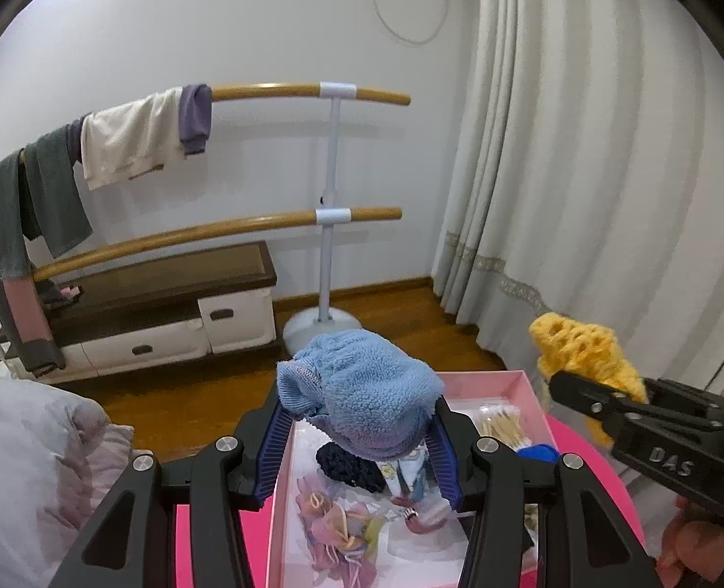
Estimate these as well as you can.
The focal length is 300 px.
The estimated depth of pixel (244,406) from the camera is 1159 mm.
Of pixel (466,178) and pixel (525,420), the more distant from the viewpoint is pixel (466,178).
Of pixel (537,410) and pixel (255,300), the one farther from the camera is pixel (255,300).
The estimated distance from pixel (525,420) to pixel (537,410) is 23 mm.
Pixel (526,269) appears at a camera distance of 1186 mm.
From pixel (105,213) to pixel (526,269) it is 1885 mm.
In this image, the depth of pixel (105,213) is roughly 960 mm.
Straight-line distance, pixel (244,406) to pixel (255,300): 457 mm.
